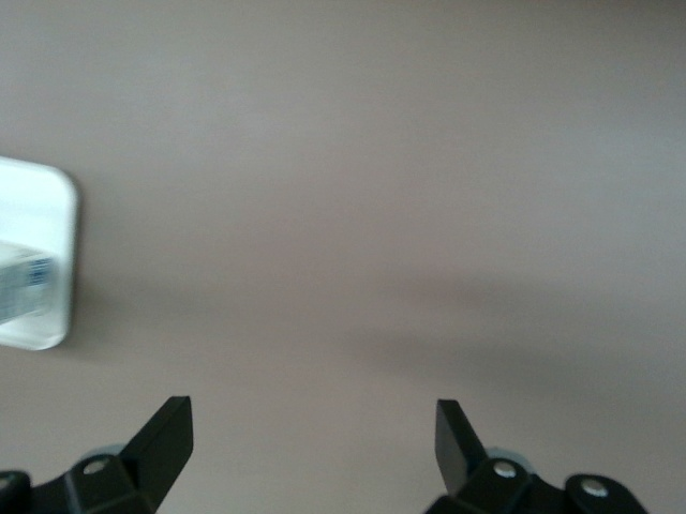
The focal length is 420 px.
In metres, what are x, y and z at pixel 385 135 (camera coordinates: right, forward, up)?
(0.042, 0.442, 0.132)

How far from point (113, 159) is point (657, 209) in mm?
600

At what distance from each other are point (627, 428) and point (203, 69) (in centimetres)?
63.7

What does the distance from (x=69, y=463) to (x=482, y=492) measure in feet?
2.077

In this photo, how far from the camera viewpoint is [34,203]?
1.542 feet

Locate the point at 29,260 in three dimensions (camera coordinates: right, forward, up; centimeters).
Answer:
(-34.7, 45.1, -0.2)

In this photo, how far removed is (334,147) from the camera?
44.7cm

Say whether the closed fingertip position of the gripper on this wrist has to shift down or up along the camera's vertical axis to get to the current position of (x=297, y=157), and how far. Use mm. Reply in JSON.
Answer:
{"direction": "up", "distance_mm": 170}

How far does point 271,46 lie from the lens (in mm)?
431

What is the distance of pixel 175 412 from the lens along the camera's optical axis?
0.135 meters

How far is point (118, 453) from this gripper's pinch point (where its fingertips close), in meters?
0.073

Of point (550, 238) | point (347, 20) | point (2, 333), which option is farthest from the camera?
point (2, 333)

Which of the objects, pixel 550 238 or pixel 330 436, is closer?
pixel 550 238

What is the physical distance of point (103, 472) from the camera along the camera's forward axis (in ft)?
0.339

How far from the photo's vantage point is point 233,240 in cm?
47.3

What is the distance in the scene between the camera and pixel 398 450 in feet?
1.680

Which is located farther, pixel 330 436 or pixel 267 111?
pixel 330 436

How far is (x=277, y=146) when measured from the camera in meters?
0.450

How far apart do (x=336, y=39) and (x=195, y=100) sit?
0.163 metres

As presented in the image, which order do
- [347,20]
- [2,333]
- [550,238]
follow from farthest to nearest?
[2,333]
[550,238]
[347,20]

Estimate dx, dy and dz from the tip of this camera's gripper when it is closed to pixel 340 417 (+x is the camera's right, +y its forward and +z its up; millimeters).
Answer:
(4, 344, -135)

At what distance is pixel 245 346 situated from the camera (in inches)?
19.55

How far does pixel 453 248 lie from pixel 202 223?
0.936ft

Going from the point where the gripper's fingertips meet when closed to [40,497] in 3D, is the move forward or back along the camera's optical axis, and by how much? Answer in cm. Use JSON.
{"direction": "back", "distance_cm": 6.2}

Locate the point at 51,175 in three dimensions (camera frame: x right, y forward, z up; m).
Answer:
(-0.329, 0.460, 0.094)

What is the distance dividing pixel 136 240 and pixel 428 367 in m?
0.372

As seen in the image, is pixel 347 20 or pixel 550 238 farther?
pixel 550 238
